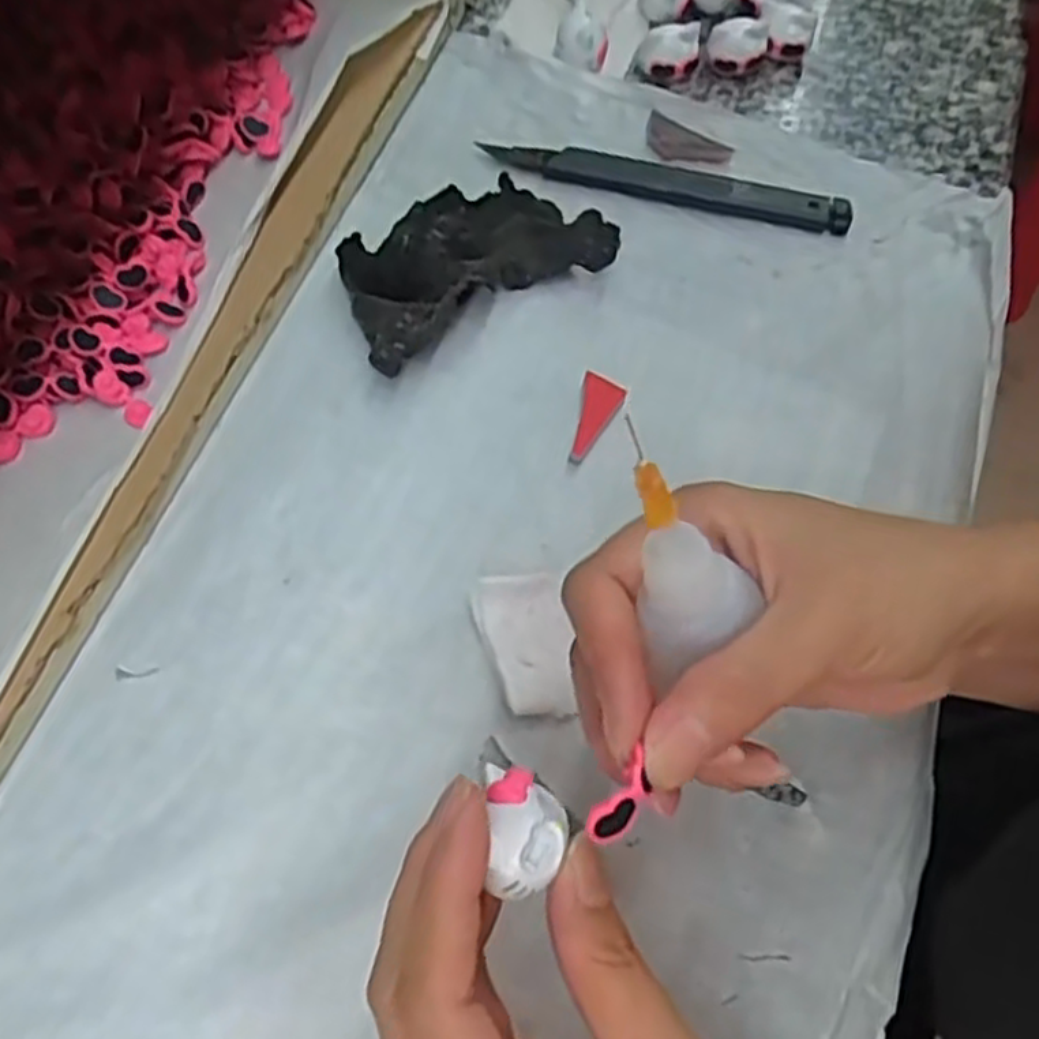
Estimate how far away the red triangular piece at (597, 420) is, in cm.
33.2
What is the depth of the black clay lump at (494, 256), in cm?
35.2
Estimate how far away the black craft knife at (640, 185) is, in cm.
37.8
